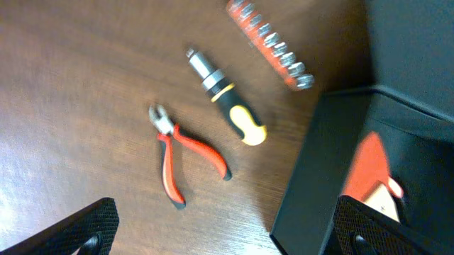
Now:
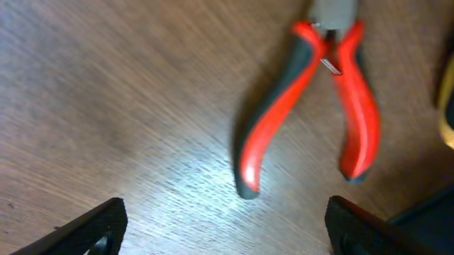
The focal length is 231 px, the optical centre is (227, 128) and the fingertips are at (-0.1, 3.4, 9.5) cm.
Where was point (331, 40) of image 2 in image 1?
[170, 134]
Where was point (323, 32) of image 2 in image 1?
[166, 134]
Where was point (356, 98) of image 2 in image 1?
[197, 148]
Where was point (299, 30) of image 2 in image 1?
[158, 138]
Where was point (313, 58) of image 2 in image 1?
[167, 143]
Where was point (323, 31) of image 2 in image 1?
[165, 133]
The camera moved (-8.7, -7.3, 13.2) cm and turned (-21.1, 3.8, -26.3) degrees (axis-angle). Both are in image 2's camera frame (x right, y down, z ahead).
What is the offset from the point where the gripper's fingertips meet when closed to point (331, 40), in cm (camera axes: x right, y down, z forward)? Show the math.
Same point in image 1: (170, 134)
Lens distortion: small
Without the rotation = (170, 134) rotated by (21.1, -3.8, 26.3) degrees = (173, 15)
Shift in x = 173 - 331 = -158 px
Pixels from centre = 173 - 227 = -54 px
Depth = (focal length × move right - pixels from centre × move ahead) / shift = (231 × (-8.7) - (-54) × 13.2) / (-158) = (-2009.7 - (-712.8)) / (-158) = -1296.9 / (-158) = 8.2 cm
Right of the camera = (x - centre x) × depth / focal length = (331 - 227) × 8.2 / 231 = 3.7 cm
Down from the camera = (y - centre y) × depth / focal length = (40 - 128) × 8.2 / 231 = -3.1 cm
From the fingertips = (right, down, depth) - fingertips = (3.7, -3.1, 8.2) - (-0.1, 3.4, 9.5) = (3.8, -6.5, -1.3) cm
Would the fingertips close on that exact spot? no
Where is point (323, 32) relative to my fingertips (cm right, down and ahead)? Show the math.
Same point in image 1: (166, 134)
Lens distortion: small
Without the rotation = (166, 134) rotated by (21.1, -3.8, 26.3) degrees = (169, 12)
Shift in x = 169 - 323 = -154 px
Pixels from centre = 169 - 227 = -58 px
Depth = (focal length × move right - pixels from centre × move ahead) / shift = (231 × (-8.7) - (-58) × 13.2) / (-154) = (-2009.7 - (-765.6)) / (-154) = -1244.1 / (-154) = 8.1 cm
Right of the camera = (x - centre x) × depth / focal length = (323 - 227) × 8.1 / 231 = 3.4 cm
Down from the camera = (y - centre y) × depth / focal length = (32 - 128) × 8.1 / 231 = -3.4 cm
From the fingertips = (right, down, depth) - fingertips = (3.4, -3.4, 8.1) - (-0.1, 3.4, 9.5) = (3.5, -6.8, -1.4) cm
Would the fingertips close on that exact spot? no
